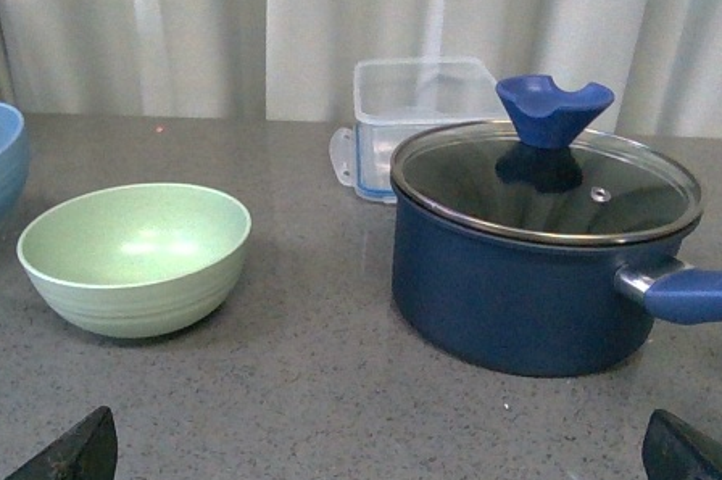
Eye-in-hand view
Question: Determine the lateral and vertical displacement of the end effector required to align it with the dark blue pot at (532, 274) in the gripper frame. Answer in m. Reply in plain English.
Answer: To line the gripper up with the dark blue pot at (532, 274) in its own frame, it should move 0.099 metres to the right and 0.087 metres down.

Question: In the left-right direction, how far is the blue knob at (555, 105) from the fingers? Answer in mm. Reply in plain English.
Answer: Seen from the wrist camera, the blue knob at (555, 105) is offset from the fingertips by 120 millimetres to the right.

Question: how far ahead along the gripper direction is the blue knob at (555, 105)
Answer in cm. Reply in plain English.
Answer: The forward distance from the fingertips along the gripper's pointing direction to the blue knob at (555, 105) is 27.1 centimetres.

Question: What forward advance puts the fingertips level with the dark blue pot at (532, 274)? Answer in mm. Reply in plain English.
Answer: Along the gripper's pointing direction, the dark blue pot at (532, 274) lies ahead of the fingertips by 202 millimetres.

